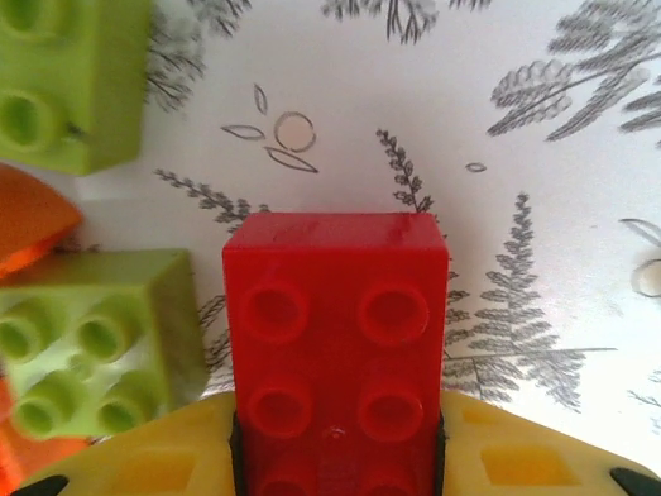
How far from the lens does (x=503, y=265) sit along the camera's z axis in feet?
0.31

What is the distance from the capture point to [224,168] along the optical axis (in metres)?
0.09

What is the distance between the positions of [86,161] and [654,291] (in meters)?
0.10

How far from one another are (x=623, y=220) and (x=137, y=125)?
3.59 inches

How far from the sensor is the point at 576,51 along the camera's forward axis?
8.1 centimetres

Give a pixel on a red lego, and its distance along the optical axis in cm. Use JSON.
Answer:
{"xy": [336, 352], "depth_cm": 7.4}

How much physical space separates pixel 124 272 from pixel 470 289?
0.216ft

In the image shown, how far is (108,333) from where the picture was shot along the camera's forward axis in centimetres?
8.7

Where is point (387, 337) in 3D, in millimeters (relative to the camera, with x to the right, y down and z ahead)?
(8, 13, 71)

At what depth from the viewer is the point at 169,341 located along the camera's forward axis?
0.297ft

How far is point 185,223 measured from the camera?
0.323ft

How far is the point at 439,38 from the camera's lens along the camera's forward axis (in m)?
0.08

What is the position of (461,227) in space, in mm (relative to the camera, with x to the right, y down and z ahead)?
(25, -4, 93)

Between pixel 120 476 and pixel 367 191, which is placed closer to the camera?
pixel 120 476

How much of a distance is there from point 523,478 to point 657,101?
65mm

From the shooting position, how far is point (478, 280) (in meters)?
0.10
